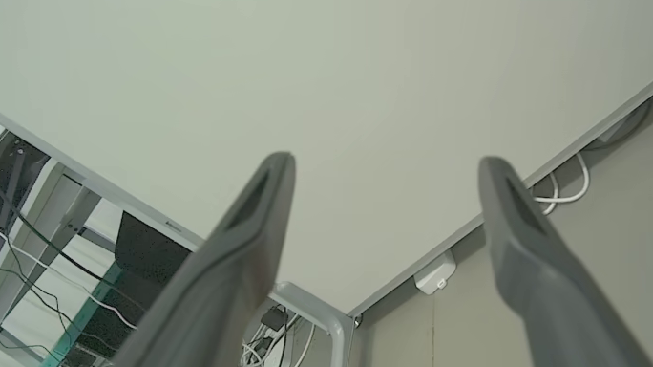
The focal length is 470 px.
Q: Which is the closer of the two, the spot at (89, 292) or the spot at (429, 313)?
A: the spot at (429, 313)
Q: How far away from the viewer does the spot at (226, 30) sit?
A: 0.72 m
Q: What's the difference between how far the spot at (355, 316) is and how far the spot at (495, 362) is from the camera?
A: 0.35 m
Q: Distance from camera to the spot at (571, 212): does it exceed 1.1 m? Reply YES or NO.
A: NO
Q: Straight-line distance, the spot at (571, 212) to the spot at (471, 238)?
A: 0.25 m
Q: So how far away from us is the spot at (471, 238) in this picture?
A: 0.98 m
